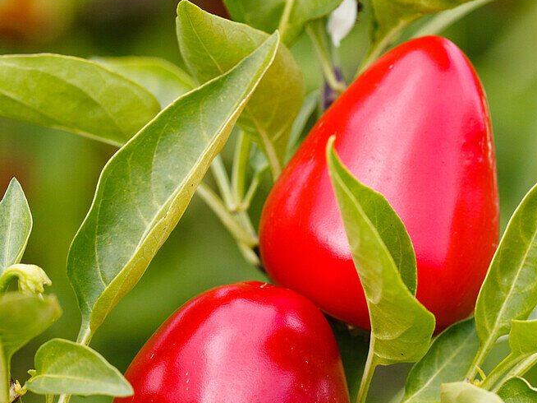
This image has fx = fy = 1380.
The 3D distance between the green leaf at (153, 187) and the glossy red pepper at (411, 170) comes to 4.3 cm.
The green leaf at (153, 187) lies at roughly 22.3 cm from the camera.
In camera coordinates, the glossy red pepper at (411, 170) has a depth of 22.9 cm.
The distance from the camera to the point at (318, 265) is 23.3 cm.
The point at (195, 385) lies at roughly 21.9 cm from the camera.
